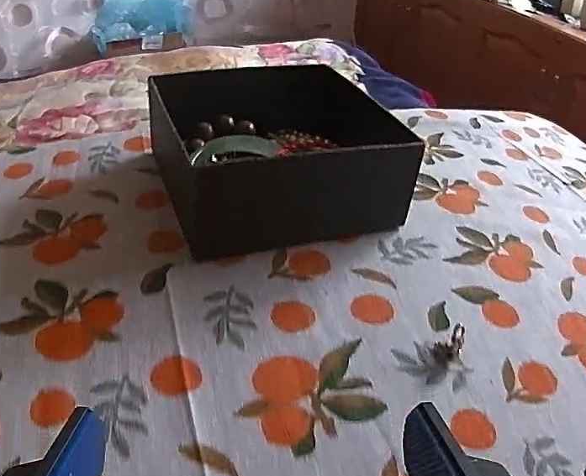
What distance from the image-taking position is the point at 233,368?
209mm

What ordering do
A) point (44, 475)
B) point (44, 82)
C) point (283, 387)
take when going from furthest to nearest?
1. point (44, 82)
2. point (283, 387)
3. point (44, 475)

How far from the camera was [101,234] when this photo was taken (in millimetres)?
271

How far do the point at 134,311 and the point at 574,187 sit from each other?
0.350 m

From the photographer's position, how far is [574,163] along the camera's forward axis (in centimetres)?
42.3

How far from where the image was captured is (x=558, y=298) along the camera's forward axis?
268mm

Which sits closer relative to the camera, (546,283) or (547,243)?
(546,283)

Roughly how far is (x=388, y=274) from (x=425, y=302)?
0.026m

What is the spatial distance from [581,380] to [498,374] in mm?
48

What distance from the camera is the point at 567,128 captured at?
137.0 cm

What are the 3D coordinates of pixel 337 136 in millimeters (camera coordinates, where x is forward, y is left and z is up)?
(354, -31, 71)

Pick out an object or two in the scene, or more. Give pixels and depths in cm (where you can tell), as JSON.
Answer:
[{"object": "wooden counter", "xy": [577, 80], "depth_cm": 129.7}, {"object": "green bangle", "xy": [232, 149]}, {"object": "orange-print cloth", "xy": [89, 348], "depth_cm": 20.8}, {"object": "black open box", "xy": [291, 164], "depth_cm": 24.3}]

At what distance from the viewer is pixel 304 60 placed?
1.421 meters

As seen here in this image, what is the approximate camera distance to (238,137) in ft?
0.994

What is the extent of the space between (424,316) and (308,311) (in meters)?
0.058

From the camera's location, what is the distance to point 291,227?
268mm

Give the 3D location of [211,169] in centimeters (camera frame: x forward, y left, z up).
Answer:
(22.8, 3.6, 3.1)

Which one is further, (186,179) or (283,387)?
(186,179)
